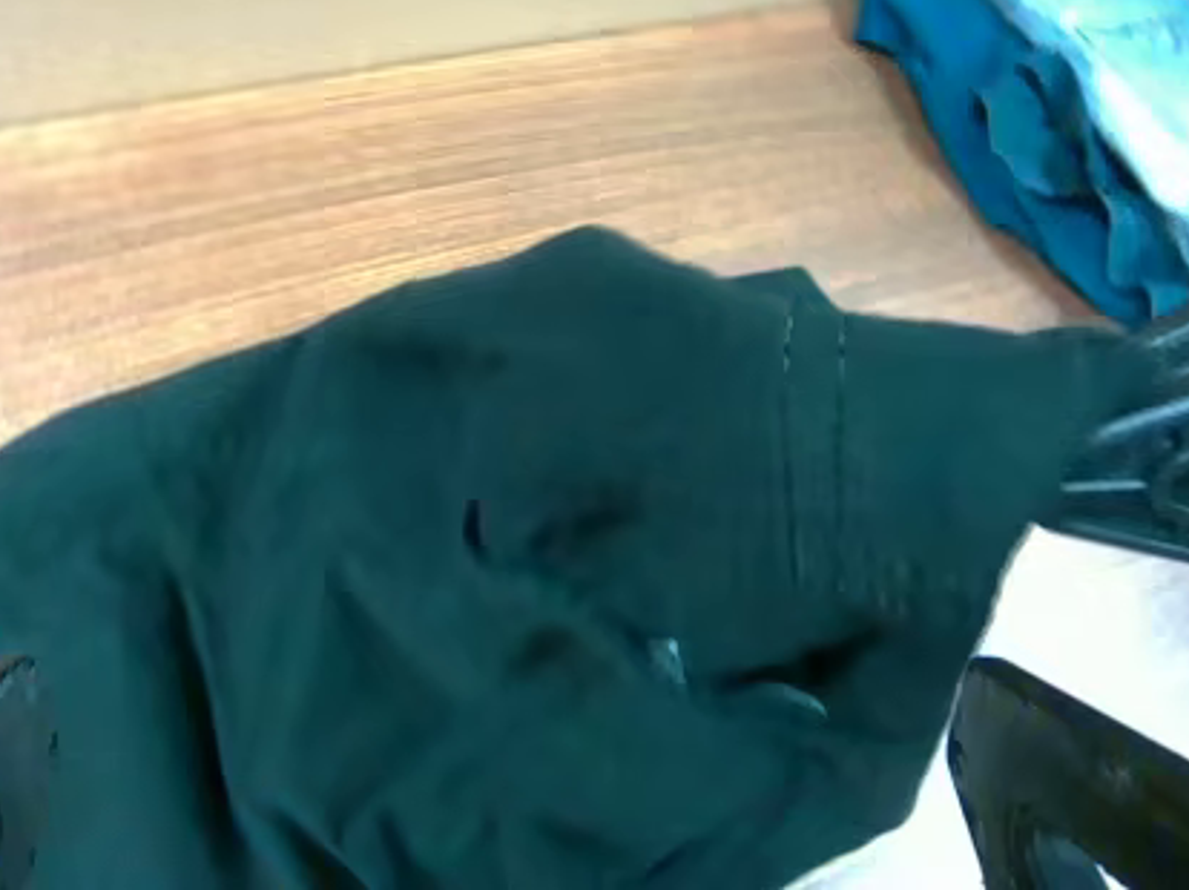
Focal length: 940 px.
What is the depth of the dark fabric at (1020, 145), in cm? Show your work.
Physical size ≈ 8.6 cm
Edge pixels: (962, 187), (1082, 102)
Size in pixels = √((1082 − 962)² + (187 − 102)²) = 147 px
Distance = focal length × physical size / size in pixels = 940 × 8.6 / 147 = 55.0 cm
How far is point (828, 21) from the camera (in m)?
0.643
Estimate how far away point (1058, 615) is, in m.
0.424
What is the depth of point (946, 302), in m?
0.519
